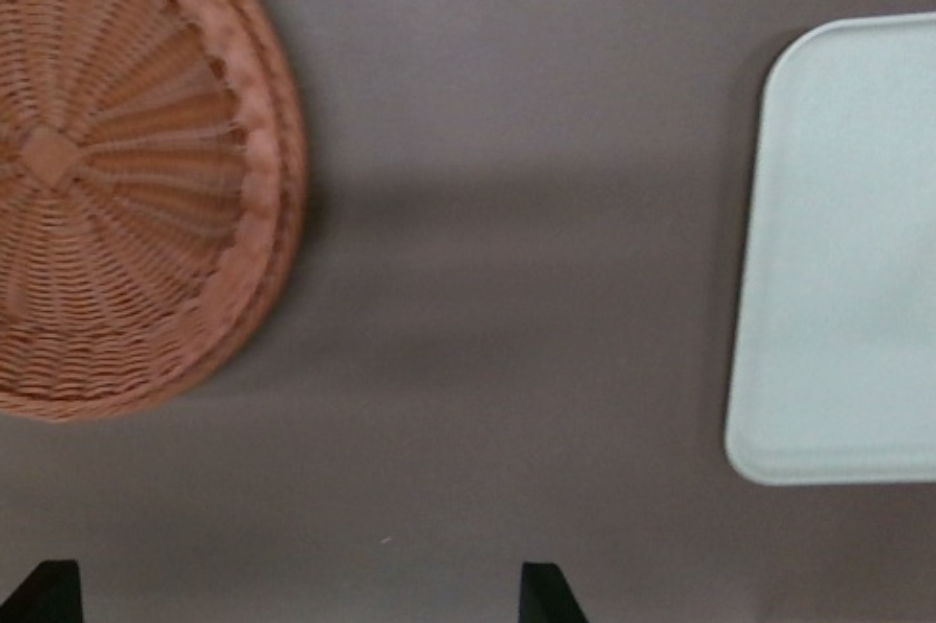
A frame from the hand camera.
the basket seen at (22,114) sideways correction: left 17.5 centimeters
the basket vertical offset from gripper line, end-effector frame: up 13.2 centimeters
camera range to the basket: 41.2 centimeters
